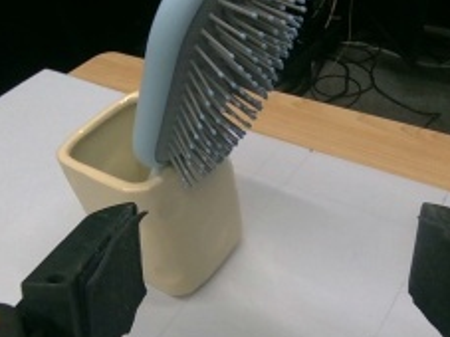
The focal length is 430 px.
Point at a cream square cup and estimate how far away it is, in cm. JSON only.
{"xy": [189, 226], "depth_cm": 25.4}
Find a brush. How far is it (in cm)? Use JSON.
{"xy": [225, 28], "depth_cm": 15.4}
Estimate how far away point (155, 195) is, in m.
0.225
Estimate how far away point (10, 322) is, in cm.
6.5
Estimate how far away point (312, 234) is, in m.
0.324
